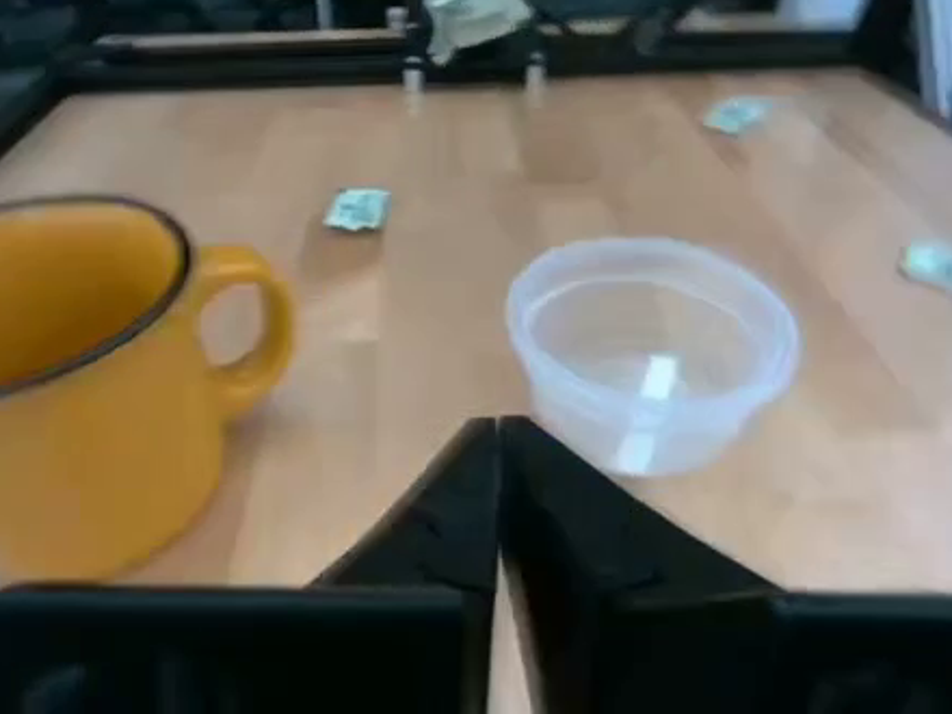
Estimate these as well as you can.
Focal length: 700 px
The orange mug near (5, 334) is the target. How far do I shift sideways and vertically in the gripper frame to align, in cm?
17.2 centimeters to the left, 3.5 centimeters down
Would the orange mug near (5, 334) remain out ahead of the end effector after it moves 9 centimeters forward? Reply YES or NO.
YES
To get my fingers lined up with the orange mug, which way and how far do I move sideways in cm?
17.2 centimeters to the left
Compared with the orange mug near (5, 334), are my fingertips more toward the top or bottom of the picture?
bottom
